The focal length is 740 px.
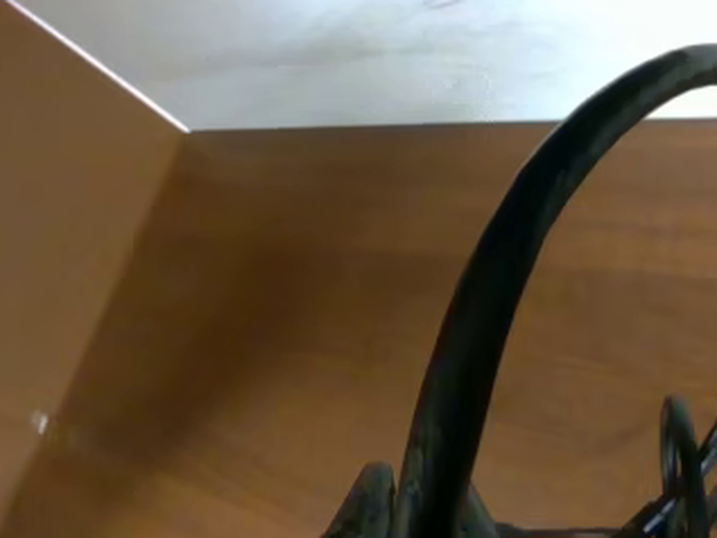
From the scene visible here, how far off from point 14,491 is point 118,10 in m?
0.564

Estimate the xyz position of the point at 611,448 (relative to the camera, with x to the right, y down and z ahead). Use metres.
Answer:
(0.191, 0.135, 0.540)

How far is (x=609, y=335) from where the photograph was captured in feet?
1.896

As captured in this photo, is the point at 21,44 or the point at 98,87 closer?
the point at 21,44

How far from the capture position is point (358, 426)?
2.221 ft

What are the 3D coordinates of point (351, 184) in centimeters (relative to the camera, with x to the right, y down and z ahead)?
(-0.6, -9.5, 81.8)

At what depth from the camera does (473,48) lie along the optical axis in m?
0.639

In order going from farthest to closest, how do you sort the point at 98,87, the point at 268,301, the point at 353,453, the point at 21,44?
the point at 98,87
the point at 21,44
the point at 268,301
the point at 353,453

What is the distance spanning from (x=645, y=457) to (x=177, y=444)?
0.482m

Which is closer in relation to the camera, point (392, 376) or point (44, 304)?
point (392, 376)

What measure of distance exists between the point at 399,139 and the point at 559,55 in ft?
0.795

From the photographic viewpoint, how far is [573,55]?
23.48 inches

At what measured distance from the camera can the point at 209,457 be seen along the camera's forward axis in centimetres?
76.0

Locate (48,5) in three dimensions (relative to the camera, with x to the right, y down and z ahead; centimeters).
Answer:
(-34.5, -29.6, 84.0)

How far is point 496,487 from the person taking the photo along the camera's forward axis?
0.578 meters

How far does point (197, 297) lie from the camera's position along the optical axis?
0.879 m

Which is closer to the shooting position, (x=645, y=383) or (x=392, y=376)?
(x=645, y=383)

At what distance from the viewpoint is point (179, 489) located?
0.763 m

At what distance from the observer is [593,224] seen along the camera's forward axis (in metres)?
0.627

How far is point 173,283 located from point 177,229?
82 mm

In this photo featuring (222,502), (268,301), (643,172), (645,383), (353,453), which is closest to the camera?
(645,383)

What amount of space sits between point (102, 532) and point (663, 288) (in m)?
0.616

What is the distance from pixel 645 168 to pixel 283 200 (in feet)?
1.373
